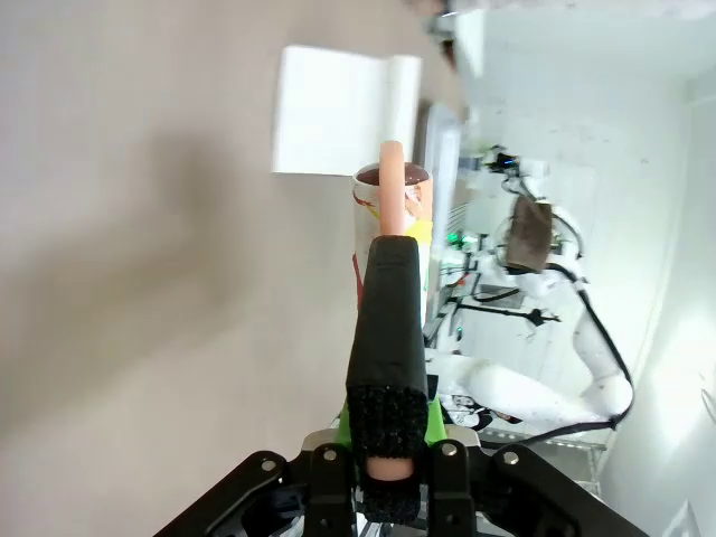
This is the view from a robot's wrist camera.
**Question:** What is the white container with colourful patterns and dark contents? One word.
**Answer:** mug

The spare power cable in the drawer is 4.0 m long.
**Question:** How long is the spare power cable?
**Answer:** 4.0 m

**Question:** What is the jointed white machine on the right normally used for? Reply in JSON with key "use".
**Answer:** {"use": "moving and handling objects"}

**Question:** So how much further back is the spot @ (336, 111) than pixel (355, 517), then? Answer in a sentence.
**Answer:** Relative to the camera, the spot @ (336, 111) is deeper than pixel (355, 517) by 23.2 cm.

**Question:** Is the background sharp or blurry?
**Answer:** somewhat blurry

